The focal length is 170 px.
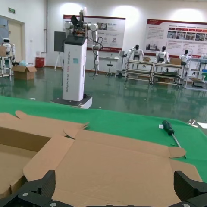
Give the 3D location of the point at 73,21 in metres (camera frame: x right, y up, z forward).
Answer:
(-0.448, 1.211, 2.479)

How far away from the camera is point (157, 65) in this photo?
601.3 centimetres

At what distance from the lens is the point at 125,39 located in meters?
6.452

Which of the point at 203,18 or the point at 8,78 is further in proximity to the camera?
the point at 203,18

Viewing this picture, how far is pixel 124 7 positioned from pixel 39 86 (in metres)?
4.340

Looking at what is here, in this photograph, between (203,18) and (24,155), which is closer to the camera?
(24,155)

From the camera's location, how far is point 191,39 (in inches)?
240.42

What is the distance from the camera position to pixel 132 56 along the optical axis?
630.2cm

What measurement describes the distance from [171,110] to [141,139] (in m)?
3.267

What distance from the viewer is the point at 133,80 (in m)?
6.213

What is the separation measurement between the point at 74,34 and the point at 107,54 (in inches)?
168.70

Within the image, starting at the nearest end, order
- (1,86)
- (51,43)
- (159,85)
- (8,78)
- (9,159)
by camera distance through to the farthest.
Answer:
(9,159) < (1,86) < (8,78) < (159,85) < (51,43)

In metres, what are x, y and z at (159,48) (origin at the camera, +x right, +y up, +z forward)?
(2.094, 2.062, 6.342)

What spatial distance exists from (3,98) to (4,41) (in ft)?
16.491

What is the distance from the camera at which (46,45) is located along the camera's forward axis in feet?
23.015

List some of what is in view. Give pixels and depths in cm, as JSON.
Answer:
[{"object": "lid", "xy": [114, 168], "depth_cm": 34.1}]

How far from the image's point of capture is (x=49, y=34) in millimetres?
6842

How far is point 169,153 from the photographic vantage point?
405 millimetres
